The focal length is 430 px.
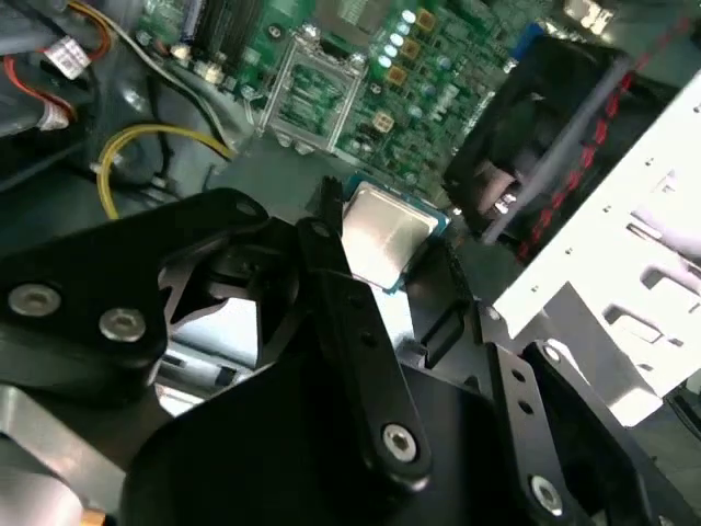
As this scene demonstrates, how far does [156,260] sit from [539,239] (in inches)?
6.32

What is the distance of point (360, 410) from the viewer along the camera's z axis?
0.211 ft

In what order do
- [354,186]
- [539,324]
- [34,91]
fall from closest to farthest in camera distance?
[354,186] < [34,91] < [539,324]

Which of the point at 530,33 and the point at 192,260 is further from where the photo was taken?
the point at 530,33

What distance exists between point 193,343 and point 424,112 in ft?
0.706

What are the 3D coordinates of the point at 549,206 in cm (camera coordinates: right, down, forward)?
(8.4, -2.3, 18.2)

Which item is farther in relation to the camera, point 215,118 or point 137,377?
point 215,118

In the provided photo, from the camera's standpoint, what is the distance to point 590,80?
0.567 feet

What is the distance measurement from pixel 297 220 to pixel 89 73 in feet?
0.862

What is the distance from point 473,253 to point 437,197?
71mm

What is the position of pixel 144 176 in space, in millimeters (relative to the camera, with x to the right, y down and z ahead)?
(-162, -66, 340)

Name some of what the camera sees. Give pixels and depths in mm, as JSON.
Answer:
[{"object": "cpu", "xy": [383, 232], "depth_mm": 149}, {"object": "socket", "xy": [317, 93], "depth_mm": 299}]

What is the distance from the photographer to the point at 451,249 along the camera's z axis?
148mm

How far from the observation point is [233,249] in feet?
0.332

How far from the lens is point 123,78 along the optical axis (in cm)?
30.2

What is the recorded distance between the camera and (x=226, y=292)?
0.104m

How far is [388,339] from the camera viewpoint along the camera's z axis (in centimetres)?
8.3

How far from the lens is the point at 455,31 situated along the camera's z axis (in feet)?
0.913
